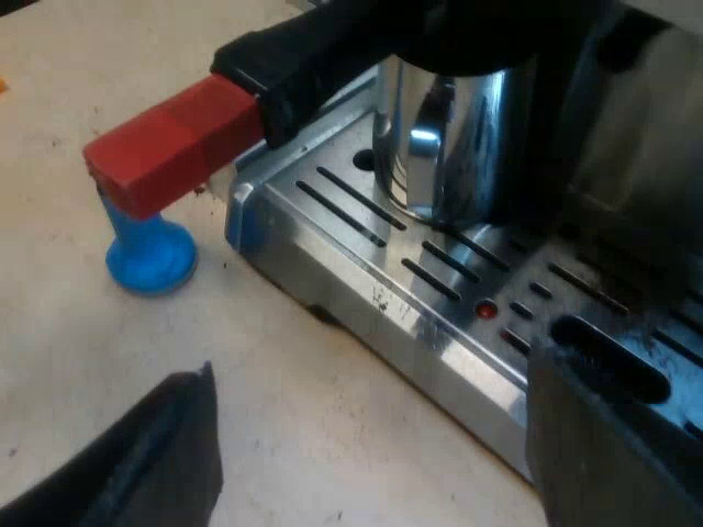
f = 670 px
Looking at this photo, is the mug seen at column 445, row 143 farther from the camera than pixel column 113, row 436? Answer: Yes.
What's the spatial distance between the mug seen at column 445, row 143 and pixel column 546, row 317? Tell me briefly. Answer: About 95 mm apart.
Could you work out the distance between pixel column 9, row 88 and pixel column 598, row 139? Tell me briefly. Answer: ~439 mm
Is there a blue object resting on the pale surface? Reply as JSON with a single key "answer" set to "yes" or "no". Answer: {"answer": "yes"}
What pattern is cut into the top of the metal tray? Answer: Rows of narrow slots
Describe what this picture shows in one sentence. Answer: A shiny metal pitcher stands on a slotted metal drip tray on a pale, speckled surface, with a black handle with a red end sticking out beside it and a round-based blue object below.
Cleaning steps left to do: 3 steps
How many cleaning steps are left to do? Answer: 3 steps
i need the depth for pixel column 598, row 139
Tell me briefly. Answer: Depth: 340 mm.
